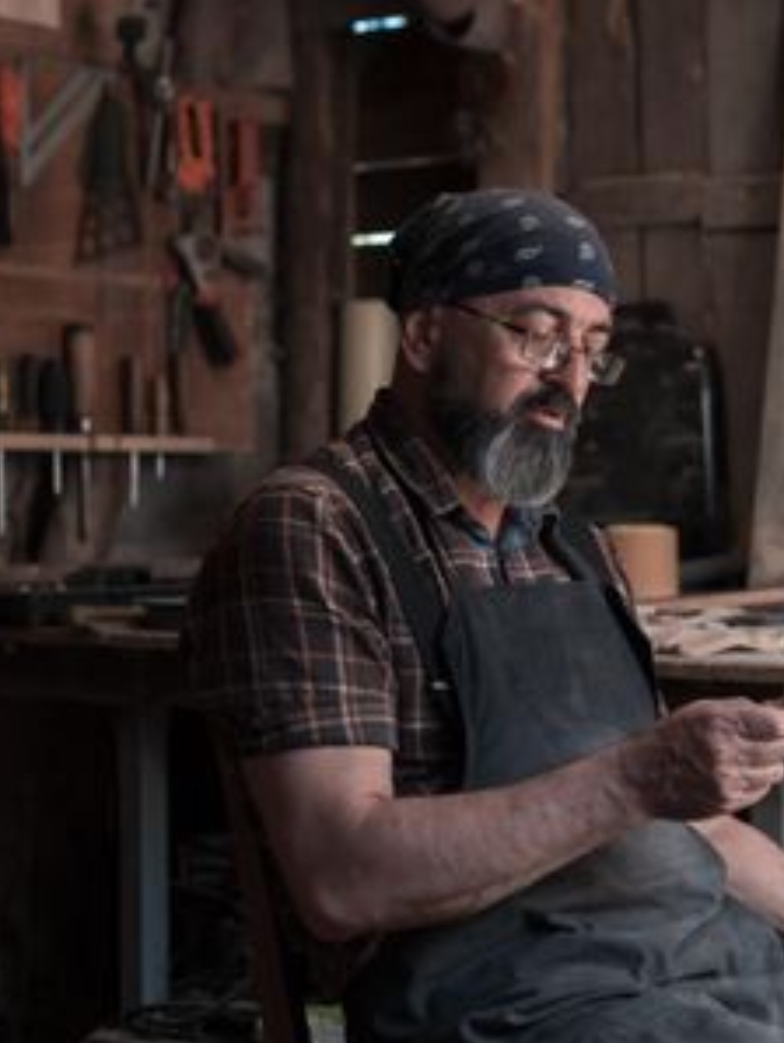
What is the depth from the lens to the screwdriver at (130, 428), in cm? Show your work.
Edge pixels: (128, 355), (136, 507)
Real size across the view ≈ 35.0 cm
Size in the image = √((136 − 128)² + (507 − 355)²) = 152 px
Focal length ≈ 2190 px
Depth = focal length × real size / size in the image = 2190 × 35.0 / 152 = 504.3 cm
